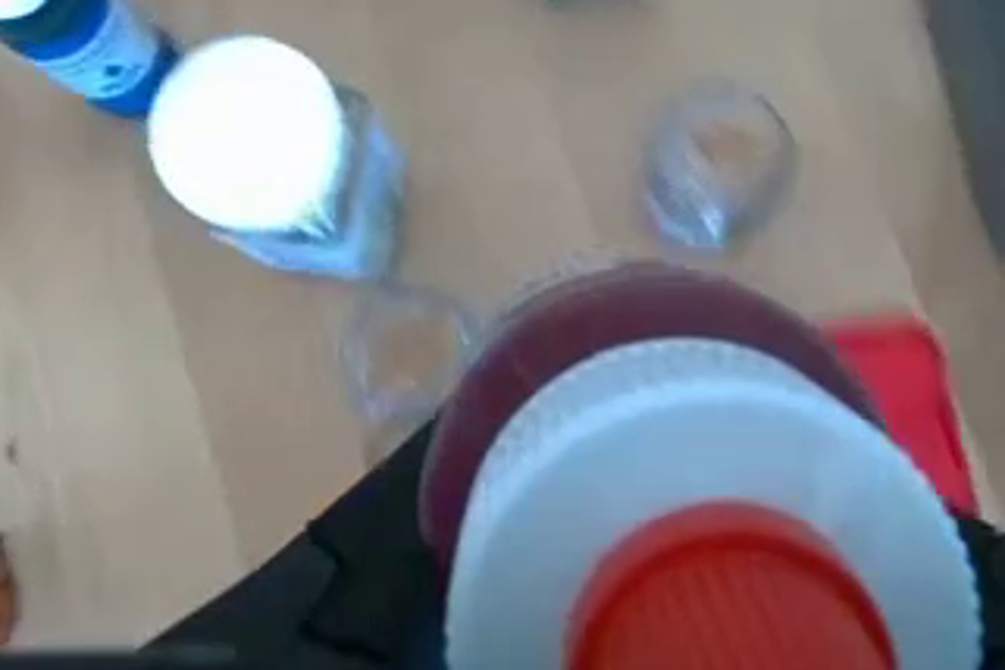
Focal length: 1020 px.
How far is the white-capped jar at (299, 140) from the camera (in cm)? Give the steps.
Physical size ~ 4.6 cm
Endpoints: (228, 242), (339, 86)
Size in pixels = sqrt((339 - 228)**2 + (242 - 86)**2) = 191 px
Distance = focal length * physical size / size in pixels = 1020 * 4.6 / 191 = 24.6 cm
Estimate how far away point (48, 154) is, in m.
0.348
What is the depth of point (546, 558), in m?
0.052
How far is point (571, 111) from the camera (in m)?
0.344
